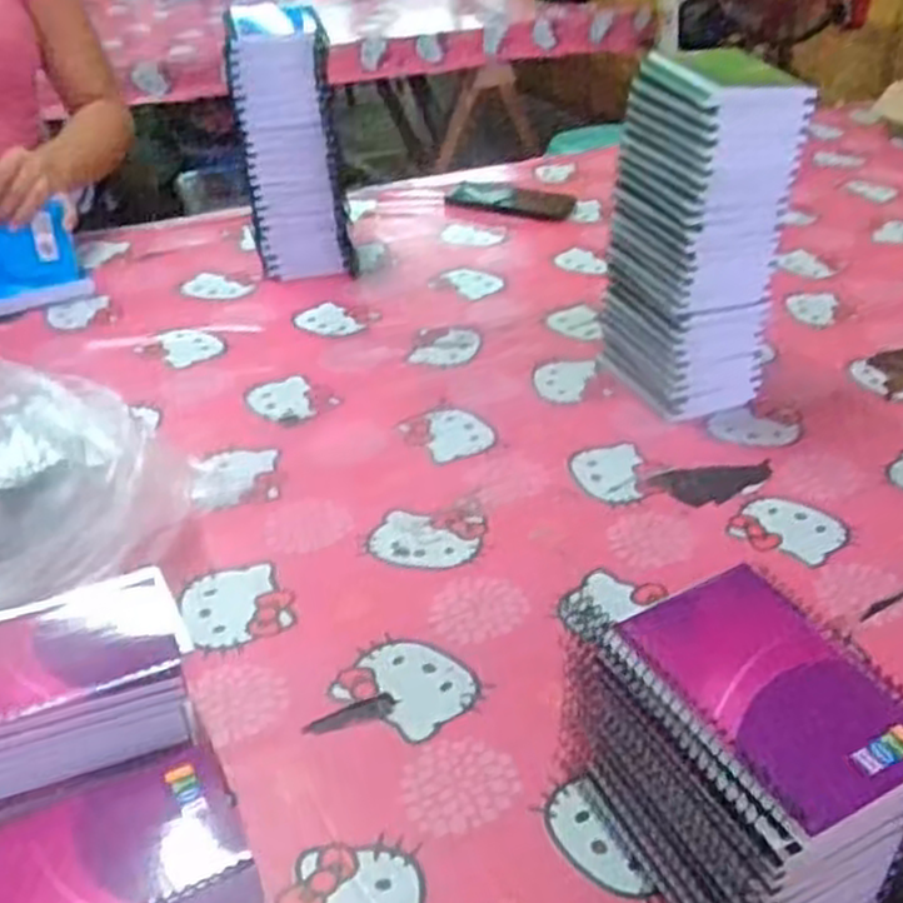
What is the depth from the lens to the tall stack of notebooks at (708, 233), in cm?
84.6
